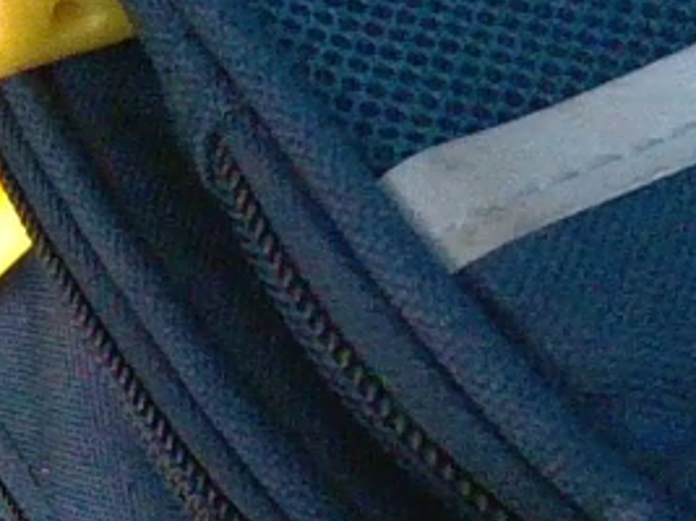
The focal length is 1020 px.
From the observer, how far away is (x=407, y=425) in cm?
7.8

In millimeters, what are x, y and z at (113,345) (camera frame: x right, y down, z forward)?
(-22, 8, 92)

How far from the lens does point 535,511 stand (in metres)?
0.074

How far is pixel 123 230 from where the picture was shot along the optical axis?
0.295 ft

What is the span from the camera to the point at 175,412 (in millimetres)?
90

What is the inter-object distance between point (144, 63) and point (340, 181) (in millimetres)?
31

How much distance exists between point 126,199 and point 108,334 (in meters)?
0.012

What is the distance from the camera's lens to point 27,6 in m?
0.088

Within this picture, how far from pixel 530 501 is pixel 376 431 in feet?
0.042

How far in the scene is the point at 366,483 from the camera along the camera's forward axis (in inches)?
3.27

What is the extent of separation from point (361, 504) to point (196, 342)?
0.064 ft

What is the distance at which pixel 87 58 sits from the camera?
0.316 ft

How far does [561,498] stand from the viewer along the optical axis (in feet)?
0.242

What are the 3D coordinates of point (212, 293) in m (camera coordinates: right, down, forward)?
(-0.012, 0.003, 0.090)

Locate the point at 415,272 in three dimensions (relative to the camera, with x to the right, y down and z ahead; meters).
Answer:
(0.005, 0.001, 0.075)

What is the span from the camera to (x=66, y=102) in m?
0.095
